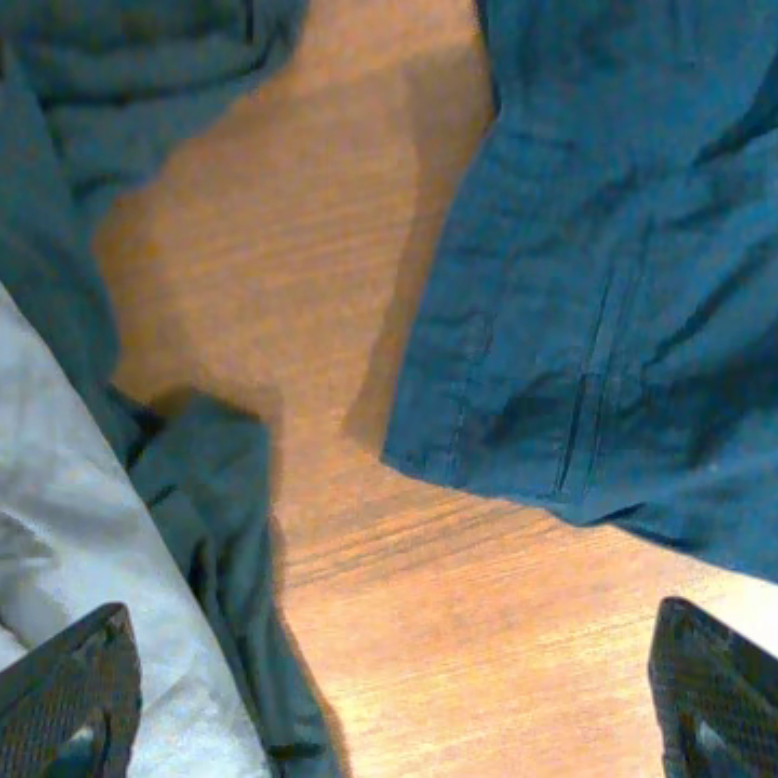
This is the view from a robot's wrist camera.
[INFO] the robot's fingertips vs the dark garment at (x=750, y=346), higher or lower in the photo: lower
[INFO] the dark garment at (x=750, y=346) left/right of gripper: right
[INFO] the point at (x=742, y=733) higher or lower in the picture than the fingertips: lower
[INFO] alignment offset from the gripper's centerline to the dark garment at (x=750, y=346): 7.4 inches to the right, 2.8 inches down
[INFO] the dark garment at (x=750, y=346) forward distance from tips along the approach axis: 10.9 inches
